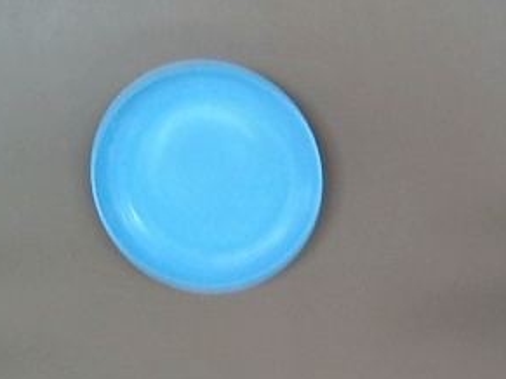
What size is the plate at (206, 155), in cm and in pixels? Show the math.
Real size ≈ 20.1 cm
Opposite edges: (91, 177), (322, 177)
Size in pixels = 322 - 91 = 231 px
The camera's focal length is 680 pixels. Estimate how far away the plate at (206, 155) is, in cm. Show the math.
Distance = focal length * real size / size in pixels = 680 * 20.1 / 231 = 59.2 cm
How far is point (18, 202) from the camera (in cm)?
60.6
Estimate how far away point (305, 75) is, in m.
0.59
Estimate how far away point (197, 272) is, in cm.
61.2
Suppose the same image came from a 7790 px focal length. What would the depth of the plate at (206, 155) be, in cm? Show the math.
Distance = focal length * real size / size in pixels = 7790 * 20.1 / 231 = 677.8 cm
